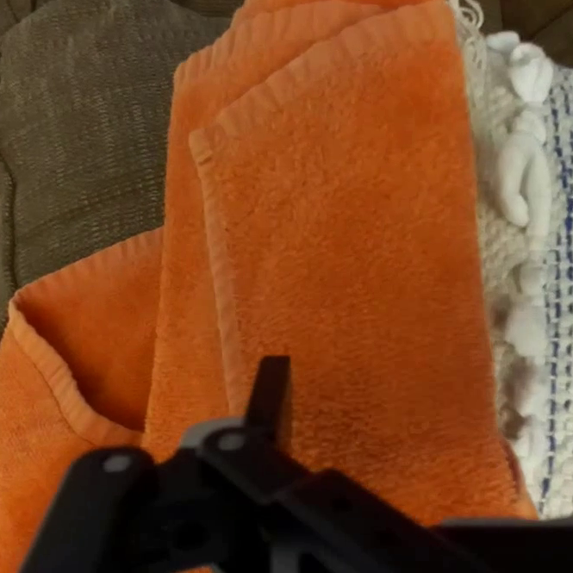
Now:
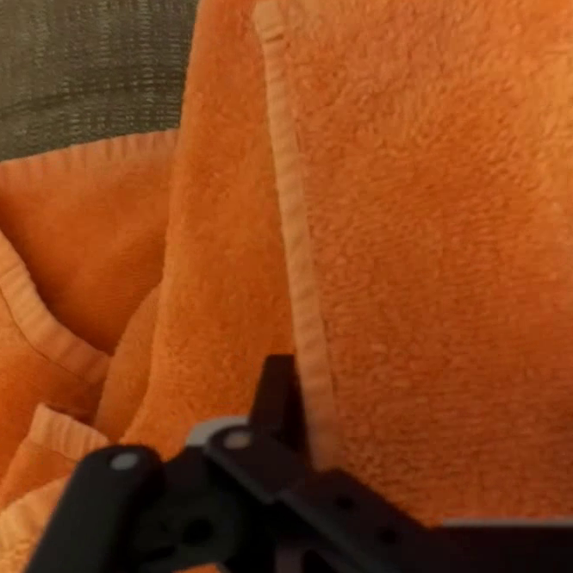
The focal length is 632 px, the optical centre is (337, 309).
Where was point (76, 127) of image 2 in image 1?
[97, 233]
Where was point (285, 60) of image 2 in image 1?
[215, 179]
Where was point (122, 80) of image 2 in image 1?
[130, 185]
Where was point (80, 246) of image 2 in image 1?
[111, 340]
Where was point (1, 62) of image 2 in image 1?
[32, 186]
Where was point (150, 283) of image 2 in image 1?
hidden
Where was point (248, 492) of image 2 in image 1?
on the gripper
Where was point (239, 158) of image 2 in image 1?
[202, 266]
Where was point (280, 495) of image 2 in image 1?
on the gripper
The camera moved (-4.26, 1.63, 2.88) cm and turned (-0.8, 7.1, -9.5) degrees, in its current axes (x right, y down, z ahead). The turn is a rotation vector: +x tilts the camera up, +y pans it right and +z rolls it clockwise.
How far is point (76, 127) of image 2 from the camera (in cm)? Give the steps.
Same point in image 1: (97, 233)
Lens distortion: small
Corrected for the turn = (97, 233) rotated by (0.8, -7.1, 9.5) degrees = (20, 172)
Disparity in x = 20 - 76 = -56 px
Pixels from centre = 20 - 337 = -317 px
Depth = (focal length * move right - pixels from centre * move ahead) / disparity = (632 * (-4.26) - (-317) * 2.88) / (-56) = (-2692.32 - (-912.96)) / (-56) = -1779.36 / (-56) = 31.8 cm
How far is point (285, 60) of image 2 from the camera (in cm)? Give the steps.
Same point in image 1: (215, 179)
Lens distortion: small
Corrected for the turn = (215, 179) rotated by (0.8, -7.1, 9.5) degrees = (156, 140)
Disparity in x = 156 - 285 = -129 px
Pixels from centre = 156 - 337 = -181 px
Depth = (focal length * move right - pixels from centre * move ahead) / disparity = (632 * (-4.26) - (-181) * 2.88) / (-129) = (-2692.32 - (-521.28)) / (-129) = -2171.04 / (-129) = 16.8 cm
